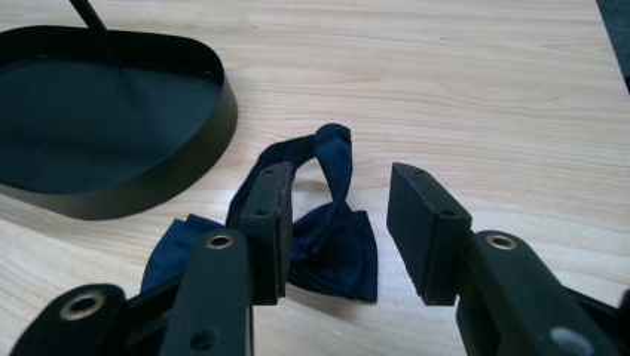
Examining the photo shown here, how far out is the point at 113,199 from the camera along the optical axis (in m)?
0.181

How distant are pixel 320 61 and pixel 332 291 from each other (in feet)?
0.633

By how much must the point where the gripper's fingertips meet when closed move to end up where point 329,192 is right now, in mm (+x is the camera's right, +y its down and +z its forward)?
(0, 2, 78)

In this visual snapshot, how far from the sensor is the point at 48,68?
0.310 m

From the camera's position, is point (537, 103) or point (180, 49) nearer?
point (537, 103)

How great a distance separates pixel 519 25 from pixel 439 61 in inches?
3.27

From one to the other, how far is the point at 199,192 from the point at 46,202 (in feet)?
0.282

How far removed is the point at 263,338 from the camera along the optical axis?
5.79 inches

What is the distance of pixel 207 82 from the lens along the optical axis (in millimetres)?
264

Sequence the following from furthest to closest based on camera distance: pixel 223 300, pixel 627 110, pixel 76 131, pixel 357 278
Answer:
pixel 76 131 → pixel 627 110 → pixel 357 278 → pixel 223 300

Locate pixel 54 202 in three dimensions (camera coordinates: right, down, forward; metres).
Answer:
(-0.149, 0.014, 0.184)

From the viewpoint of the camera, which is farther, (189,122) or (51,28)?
(51,28)

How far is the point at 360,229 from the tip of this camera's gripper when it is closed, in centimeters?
5.7

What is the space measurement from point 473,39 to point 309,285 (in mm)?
239

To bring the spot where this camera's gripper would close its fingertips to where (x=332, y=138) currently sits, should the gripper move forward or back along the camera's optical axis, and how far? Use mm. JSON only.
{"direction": "forward", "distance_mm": 39}

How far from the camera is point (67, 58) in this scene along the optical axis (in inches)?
12.42

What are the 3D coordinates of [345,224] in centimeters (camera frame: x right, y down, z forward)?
(1.6, 2.4, 16.3)

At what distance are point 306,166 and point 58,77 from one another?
266 millimetres

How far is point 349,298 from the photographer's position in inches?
5.71

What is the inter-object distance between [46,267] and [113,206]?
0.050m

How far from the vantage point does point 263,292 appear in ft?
0.251

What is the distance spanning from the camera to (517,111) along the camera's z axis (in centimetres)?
21.0

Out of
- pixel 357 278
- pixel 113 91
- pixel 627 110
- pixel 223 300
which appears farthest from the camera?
pixel 113 91

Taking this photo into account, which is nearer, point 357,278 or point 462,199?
point 357,278

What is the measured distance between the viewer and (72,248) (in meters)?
0.188

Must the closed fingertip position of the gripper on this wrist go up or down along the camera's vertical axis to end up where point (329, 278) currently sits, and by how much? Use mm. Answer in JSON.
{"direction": "down", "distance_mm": 39}

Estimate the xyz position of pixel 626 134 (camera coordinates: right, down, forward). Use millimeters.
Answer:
(185, -26, 190)
